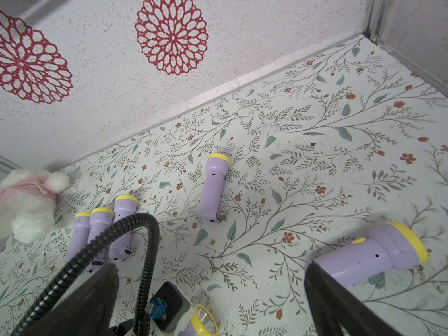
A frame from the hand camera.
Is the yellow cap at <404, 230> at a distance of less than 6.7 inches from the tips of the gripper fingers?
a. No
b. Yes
a. No
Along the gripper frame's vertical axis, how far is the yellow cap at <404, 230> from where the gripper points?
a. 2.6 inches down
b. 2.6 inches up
a. 2.6 inches down
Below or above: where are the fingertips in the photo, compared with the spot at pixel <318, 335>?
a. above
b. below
a. above
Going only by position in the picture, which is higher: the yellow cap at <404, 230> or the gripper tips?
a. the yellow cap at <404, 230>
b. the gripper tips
a. the yellow cap at <404, 230>
